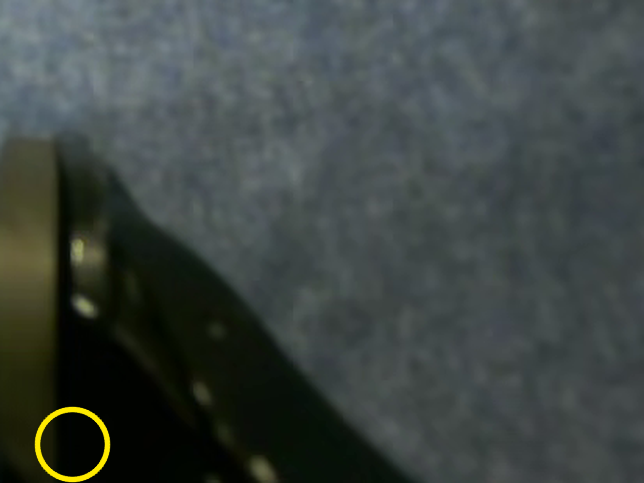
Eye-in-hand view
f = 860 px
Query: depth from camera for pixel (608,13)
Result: 129 mm
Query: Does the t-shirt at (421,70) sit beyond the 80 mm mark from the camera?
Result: yep
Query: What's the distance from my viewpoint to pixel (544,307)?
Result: 124 mm
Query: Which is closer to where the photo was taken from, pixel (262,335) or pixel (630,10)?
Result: pixel (262,335)
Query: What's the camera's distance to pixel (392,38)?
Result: 131 mm
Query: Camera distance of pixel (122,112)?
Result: 131 mm
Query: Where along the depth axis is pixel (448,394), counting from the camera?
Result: 122 mm
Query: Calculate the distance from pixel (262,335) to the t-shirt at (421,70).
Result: 60 mm
